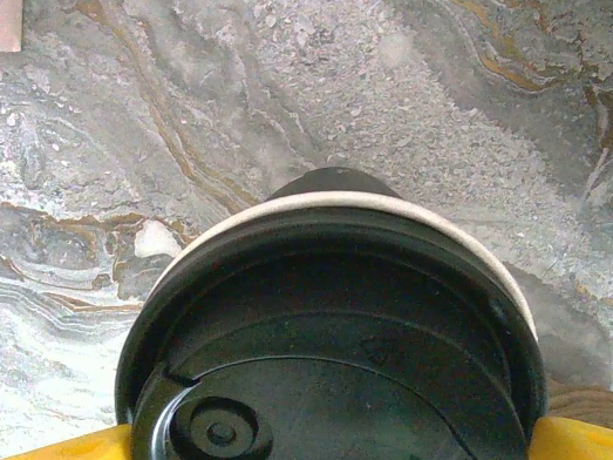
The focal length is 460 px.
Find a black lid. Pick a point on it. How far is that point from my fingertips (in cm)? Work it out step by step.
Where the fingertips would meet: at (343, 443), depth ≈ 9.3 cm
Black lid: at (332, 390), depth ≈ 7.8 cm
Forward = object depth - fingertip depth = 7.8 - 9.3 = -1.5 cm
Right of the fingertips ≈ -0.2 cm
Down from the fingertips ≈ -1.5 cm
Total distance = √(forward² + right² + down²) = √((-1.5)² + (-0.2)² + (-1.5)²) = 2.1 cm
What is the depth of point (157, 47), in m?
0.17
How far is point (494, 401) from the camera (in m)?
0.08
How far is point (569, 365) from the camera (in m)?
0.23
